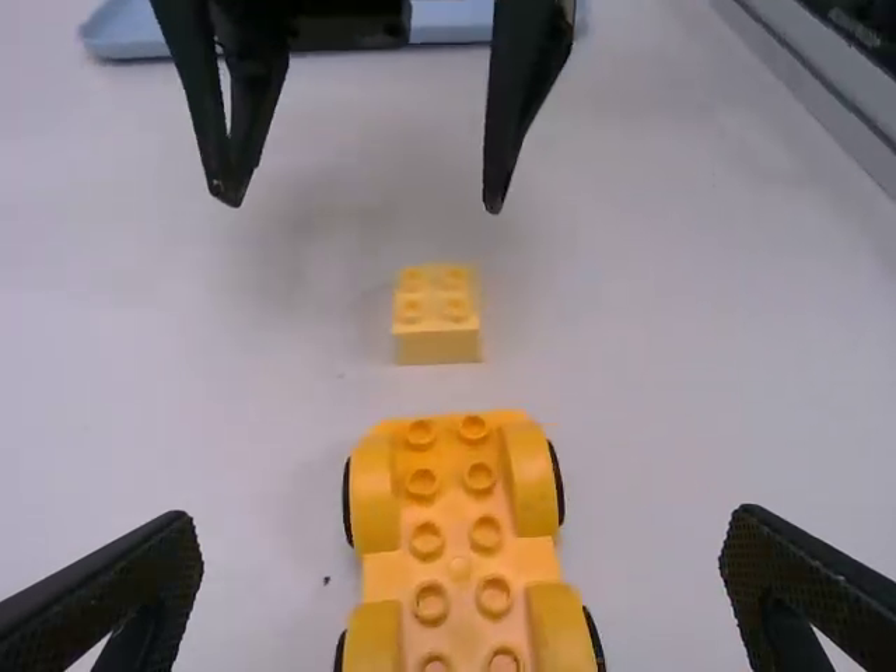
**Looking at the picture, what's the actual width of the yellow block at (437, 315)? Use inches. Format: JSON**
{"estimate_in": 1.3}

**How far away does the yellow block at (437, 315) sit from the point where this was shot? Use inches. Format: JSON**
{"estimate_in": 8.1}

